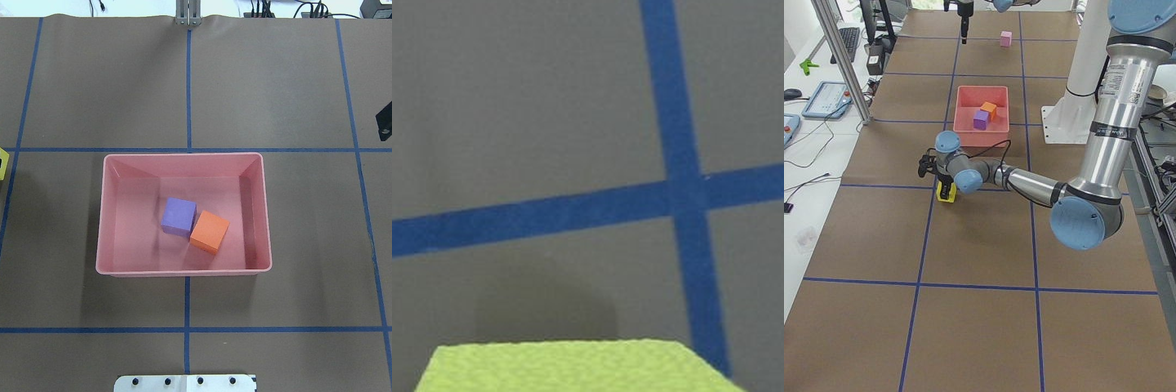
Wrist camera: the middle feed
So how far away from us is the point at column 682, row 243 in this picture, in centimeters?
It's 19.9 centimeters away.
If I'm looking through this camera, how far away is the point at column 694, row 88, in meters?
0.200 meters.
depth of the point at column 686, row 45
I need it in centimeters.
I'd estimate 20.0 centimeters.
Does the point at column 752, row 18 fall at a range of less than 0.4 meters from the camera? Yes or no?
Yes.
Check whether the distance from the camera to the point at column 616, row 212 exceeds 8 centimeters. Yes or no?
Yes.
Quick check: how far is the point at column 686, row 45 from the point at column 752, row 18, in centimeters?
About 2.1 centimeters.
